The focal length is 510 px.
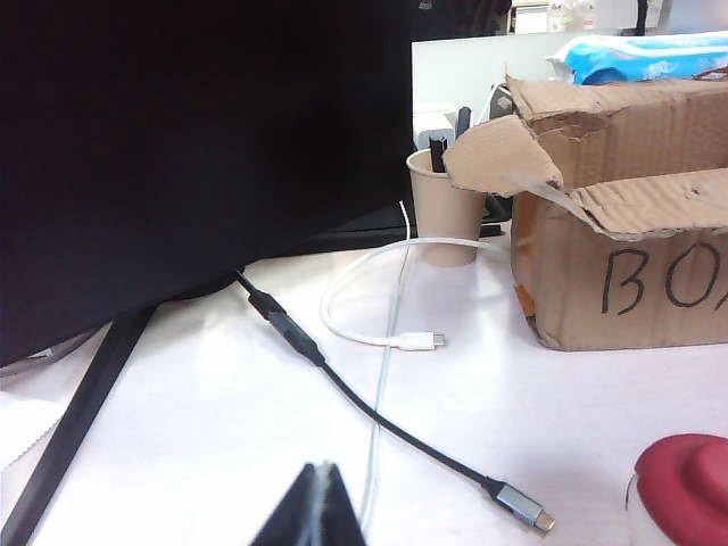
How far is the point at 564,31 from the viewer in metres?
0.664

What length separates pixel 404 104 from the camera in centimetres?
44.4

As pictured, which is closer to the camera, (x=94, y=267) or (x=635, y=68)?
(x=94, y=267)

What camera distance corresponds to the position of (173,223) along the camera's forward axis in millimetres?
349

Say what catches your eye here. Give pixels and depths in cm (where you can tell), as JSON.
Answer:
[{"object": "black cable", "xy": [375, 415]}, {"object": "white cable", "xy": [414, 341]}, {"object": "paper cup", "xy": [444, 209], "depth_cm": 44.9}]

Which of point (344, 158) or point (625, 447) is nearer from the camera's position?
point (625, 447)

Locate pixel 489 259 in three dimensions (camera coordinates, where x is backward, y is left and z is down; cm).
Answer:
(-48.2, -10.8, -1.4)

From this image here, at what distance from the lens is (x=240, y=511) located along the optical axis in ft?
0.874

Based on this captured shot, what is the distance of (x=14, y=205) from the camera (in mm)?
284

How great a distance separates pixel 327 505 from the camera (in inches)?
3.45

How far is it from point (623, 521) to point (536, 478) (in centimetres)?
4.4

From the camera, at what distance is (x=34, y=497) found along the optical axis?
273mm

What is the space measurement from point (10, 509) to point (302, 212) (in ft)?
0.866

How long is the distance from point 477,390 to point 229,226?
0.210 m

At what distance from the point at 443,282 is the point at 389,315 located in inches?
2.67

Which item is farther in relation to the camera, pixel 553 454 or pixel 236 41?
pixel 236 41

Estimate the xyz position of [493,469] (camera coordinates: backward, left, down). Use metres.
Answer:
(-0.280, -0.065, 0.105)

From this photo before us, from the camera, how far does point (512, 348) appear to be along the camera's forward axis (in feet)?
1.210
